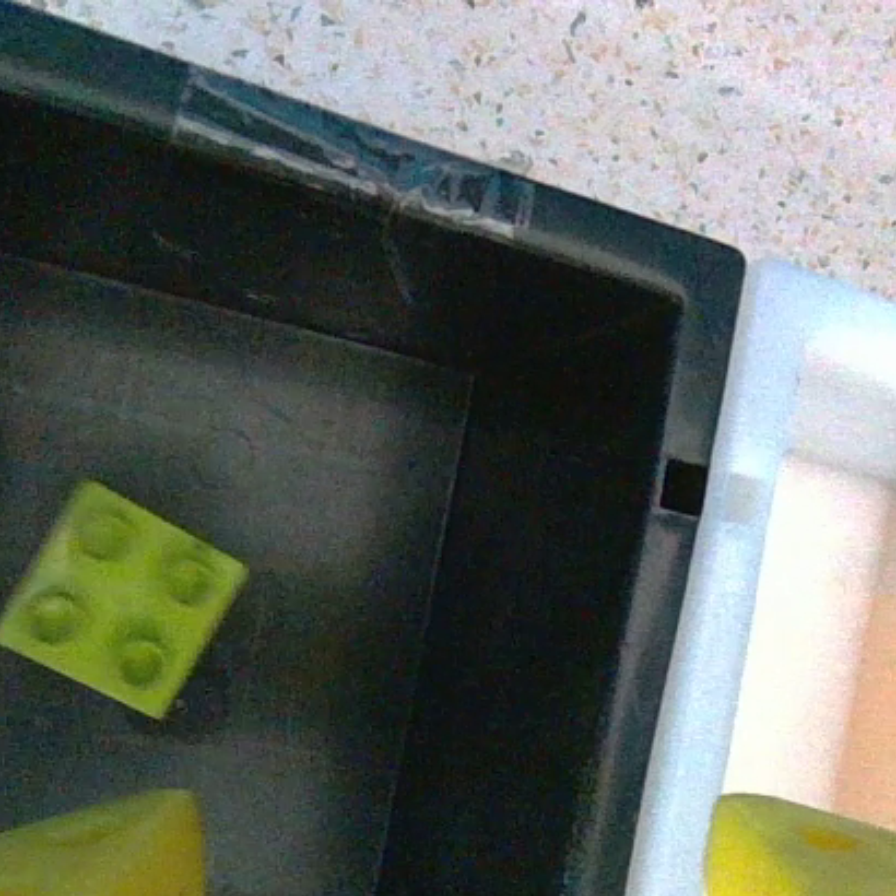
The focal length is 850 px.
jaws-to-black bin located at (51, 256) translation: Left by 7.4 cm, then up by 4.6 cm, then forward by 9.1 cm.
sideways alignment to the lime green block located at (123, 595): Left by 5.8 cm.
